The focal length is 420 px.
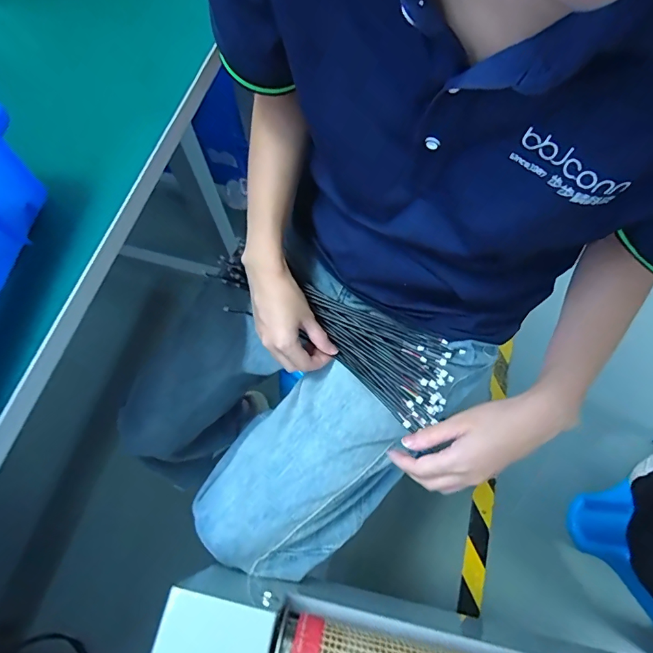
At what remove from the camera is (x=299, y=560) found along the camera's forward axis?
435 millimetres

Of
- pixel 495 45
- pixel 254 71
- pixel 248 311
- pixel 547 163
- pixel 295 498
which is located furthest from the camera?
pixel 248 311

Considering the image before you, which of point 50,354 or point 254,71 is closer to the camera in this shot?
point 50,354

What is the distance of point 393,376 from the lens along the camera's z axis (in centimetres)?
43.5

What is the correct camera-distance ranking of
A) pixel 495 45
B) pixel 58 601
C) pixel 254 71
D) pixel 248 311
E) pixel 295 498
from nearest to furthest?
1. pixel 495 45
2. pixel 254 71
3. pixel 295 498
4. pixel 248 311
5. pixel 58 601

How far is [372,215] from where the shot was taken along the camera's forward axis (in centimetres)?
39.3

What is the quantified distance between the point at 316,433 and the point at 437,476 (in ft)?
0.423

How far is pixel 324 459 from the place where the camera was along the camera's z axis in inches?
16.35

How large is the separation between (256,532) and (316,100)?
1.263ft

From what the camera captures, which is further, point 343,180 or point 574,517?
point 574,517

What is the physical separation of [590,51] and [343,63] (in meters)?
0.149

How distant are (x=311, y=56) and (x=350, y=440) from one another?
0.331 metres

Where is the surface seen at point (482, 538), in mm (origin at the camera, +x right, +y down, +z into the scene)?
(330, 448, 877)

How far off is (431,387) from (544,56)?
0.289 metres

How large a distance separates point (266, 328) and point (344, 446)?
14.4 cm

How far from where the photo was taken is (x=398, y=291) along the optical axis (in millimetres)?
434

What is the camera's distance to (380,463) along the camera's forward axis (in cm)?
44.6

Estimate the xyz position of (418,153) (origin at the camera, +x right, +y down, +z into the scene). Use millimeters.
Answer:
(69, -131, 314)

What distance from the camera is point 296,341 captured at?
1.378 ft

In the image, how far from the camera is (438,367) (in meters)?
0.434

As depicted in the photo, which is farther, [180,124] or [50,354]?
[180,124]

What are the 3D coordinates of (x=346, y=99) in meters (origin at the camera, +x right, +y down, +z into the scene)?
(0.015, -0.165, 0.302)

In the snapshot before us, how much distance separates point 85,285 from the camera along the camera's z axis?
30.1cm
